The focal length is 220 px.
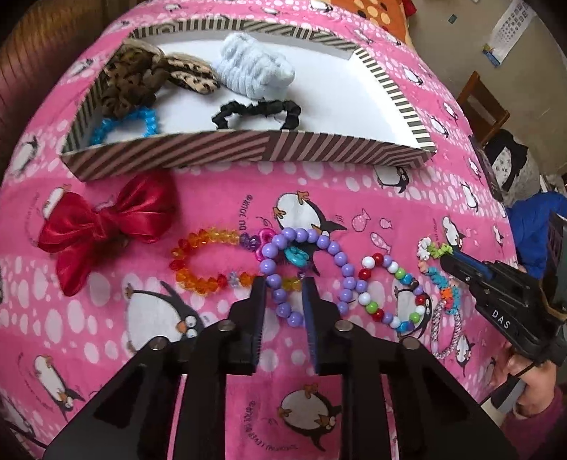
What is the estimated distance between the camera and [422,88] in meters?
0.325

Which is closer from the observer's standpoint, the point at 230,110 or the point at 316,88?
the point at 230,110

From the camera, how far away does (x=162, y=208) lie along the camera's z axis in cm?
12.3

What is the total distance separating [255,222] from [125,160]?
0.099m

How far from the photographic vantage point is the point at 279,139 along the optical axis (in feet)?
0.446

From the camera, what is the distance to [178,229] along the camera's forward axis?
130 millimetres

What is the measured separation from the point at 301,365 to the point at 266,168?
0.459 ft

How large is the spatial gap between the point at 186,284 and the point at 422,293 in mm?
185

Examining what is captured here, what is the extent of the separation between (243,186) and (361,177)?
10.4cm

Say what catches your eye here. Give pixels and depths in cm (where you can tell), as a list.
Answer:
- striped box (248, 154): 14.7 cm
- wooden chair (481, 107)
- blue bracelet (129, 121)
- red bow (100, 226): 9.8 cm
- purple bead bracelet (323, 244)
- orange bead bracelet (201, 244)

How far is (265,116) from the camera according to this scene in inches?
6.94

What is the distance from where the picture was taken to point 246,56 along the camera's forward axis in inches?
5.80

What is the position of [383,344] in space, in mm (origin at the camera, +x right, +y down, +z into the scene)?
(38, 44, 71)

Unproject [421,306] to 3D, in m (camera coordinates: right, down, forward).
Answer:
(0.118, 0.065, 0.156)

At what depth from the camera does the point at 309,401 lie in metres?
0.115

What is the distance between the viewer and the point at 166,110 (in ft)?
0.505

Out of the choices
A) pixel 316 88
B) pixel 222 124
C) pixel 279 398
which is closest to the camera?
pixel 279 398

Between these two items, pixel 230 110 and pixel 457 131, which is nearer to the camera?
pixel 230 110
